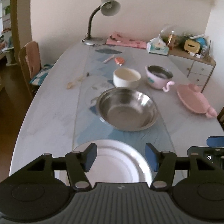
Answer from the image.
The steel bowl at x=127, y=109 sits 46.4cm from the camera.
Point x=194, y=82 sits 117.4cm from the camera.
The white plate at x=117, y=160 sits 30.9cm from the camera.
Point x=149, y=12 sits 96.4cm from the camera.
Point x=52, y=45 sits 114.1cm from the camera.
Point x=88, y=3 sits 88.1cm from the camera.
